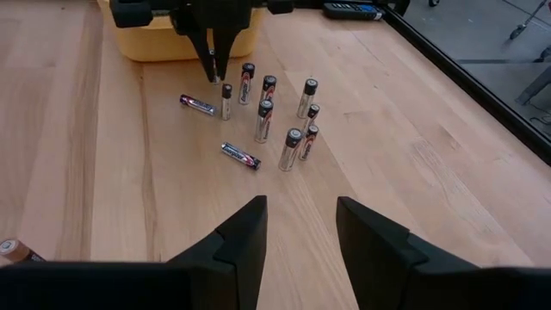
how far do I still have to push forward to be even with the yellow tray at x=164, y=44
0.267 m
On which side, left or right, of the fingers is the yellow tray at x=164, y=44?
left
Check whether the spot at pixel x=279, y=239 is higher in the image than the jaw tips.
no
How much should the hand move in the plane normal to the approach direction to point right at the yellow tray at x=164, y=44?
left: 0.150 m / up: 0.065 m
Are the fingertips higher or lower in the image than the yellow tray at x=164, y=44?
lower
